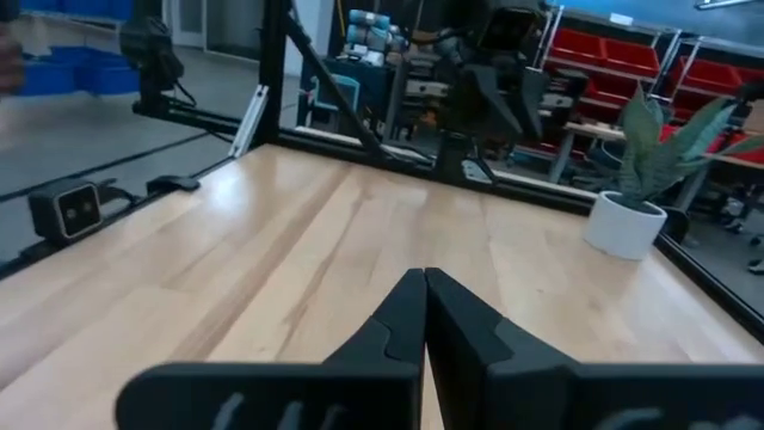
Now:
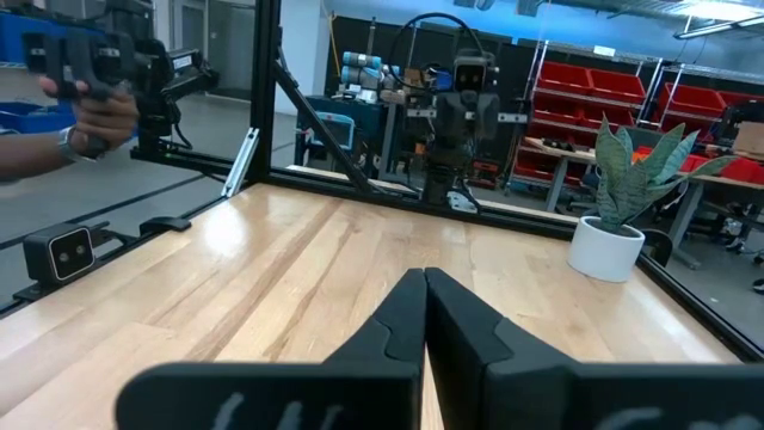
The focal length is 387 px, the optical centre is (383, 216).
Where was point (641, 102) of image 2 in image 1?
[654, 75]
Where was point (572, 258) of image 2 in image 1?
[589, 234]
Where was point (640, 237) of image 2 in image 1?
[662, 214]
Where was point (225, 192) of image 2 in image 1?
[232, 152]
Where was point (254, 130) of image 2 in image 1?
[263, 88]
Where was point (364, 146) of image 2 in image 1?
[367, 110]
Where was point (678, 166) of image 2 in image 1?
[709, 143]
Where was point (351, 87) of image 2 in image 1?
[356, 48]
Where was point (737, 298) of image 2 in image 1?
[731, 277]
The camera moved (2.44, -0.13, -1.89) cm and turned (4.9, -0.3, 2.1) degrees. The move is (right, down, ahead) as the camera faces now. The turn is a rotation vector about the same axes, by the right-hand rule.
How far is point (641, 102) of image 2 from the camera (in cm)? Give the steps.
Same point in image 1: (654, 75)
Lens distortion: small
Without the rotation = (654, 75) rotated by (-4.9, 0.3, -2.1) degrees = (645, 101)
Shift in x = 645 - 641 = 4 px, too small to triangulate
Estimated depth ≈ 366.3 cm
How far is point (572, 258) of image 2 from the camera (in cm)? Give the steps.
Same point in image 1: (589, 234)
Lens distortion: small
Without the rotation = (589, 234) rotated by (-4.9, 0.3, -2.1) degrees = (594, 260)
Shift in x = 594 - 572 = 22 px
Pixels from centre = 594 - 383 = 211 px
Depth = (focal length * move right - pixels from centre * move ahead) / shift = (387 * 2.44 - 211 * (-1.89)) / 22 = (944.28 - (-398.79)) / 22 = 1343.07 / 22 = 61.0 cm
